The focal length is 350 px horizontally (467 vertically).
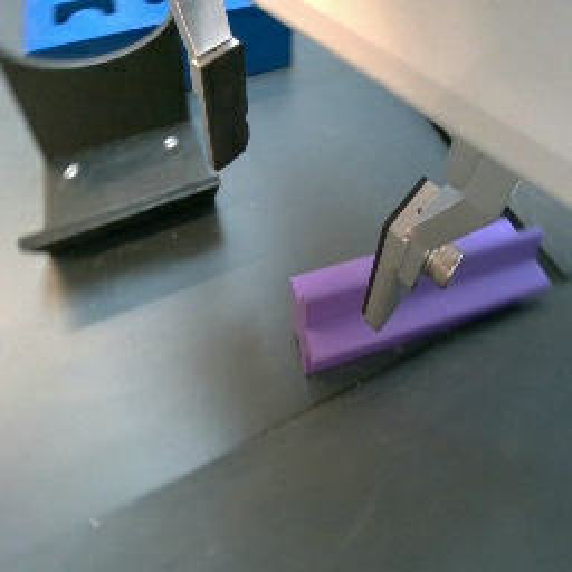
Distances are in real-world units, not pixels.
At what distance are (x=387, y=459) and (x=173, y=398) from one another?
0.12 metres

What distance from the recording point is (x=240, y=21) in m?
0.31

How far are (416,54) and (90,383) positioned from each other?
0.668 feet

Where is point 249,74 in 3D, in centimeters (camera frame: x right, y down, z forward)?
(-3.0, -15.9, 34.7)

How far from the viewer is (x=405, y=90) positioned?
2.99 inches

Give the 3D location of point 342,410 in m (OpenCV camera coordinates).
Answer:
(0.032, 0.047, 0.175)

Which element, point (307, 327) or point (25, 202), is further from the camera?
point (25, 202)

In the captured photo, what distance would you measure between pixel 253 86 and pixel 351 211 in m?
0.15

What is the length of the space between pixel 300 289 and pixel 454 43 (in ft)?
0.45

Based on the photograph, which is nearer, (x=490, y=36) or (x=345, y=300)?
(x=490, y=36)

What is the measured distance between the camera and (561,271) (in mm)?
232

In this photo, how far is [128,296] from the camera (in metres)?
0.23

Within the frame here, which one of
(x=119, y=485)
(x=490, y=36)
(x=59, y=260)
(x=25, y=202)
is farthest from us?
(x=25, y=202)

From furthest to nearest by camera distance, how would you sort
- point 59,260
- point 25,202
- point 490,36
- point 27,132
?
point 27,132 → point 25,202 → point 59,260 → point 490,36

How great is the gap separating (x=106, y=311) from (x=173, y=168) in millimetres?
100

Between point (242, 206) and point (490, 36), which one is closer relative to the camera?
point (490, 36)

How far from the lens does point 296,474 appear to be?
0.483ft

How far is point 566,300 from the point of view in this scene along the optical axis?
0.684 ft

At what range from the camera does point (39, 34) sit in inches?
10.94

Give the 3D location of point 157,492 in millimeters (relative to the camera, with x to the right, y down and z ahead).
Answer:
(-62, 79, 176)

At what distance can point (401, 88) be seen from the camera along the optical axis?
7.6 centimetres

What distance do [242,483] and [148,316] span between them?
10.8cm

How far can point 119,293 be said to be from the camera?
0.23m
